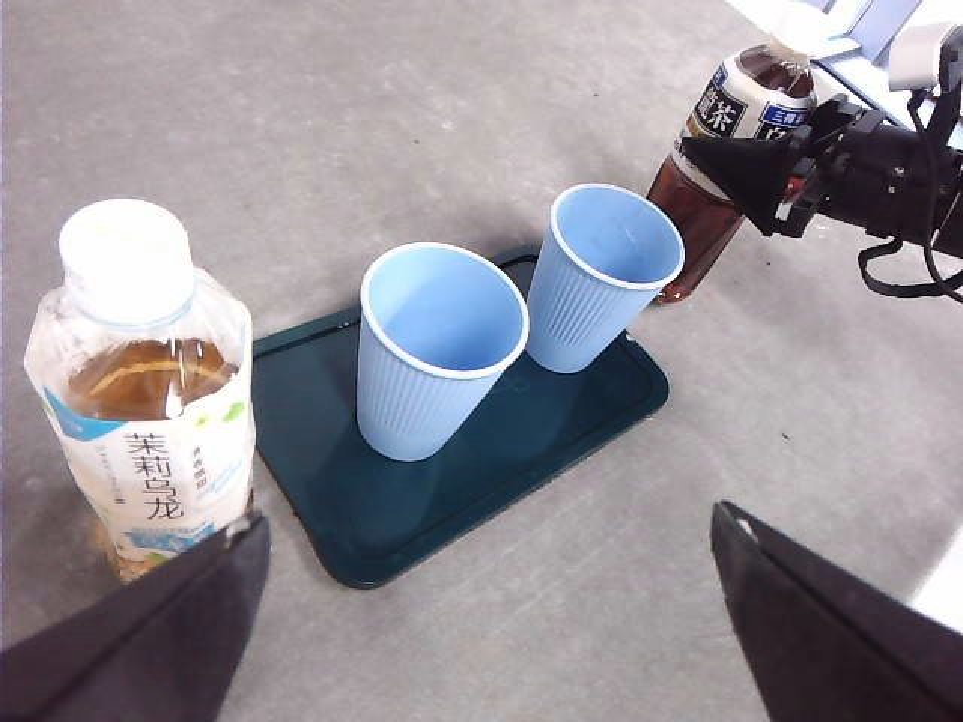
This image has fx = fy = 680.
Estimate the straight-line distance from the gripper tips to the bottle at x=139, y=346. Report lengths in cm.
~12.5 centimeters
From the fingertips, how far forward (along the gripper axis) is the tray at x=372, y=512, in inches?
~8.5 inches
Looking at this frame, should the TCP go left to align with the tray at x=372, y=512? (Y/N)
Y
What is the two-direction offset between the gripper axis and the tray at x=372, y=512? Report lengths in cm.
left 6.7 centimeters; down 13.6 centimeters
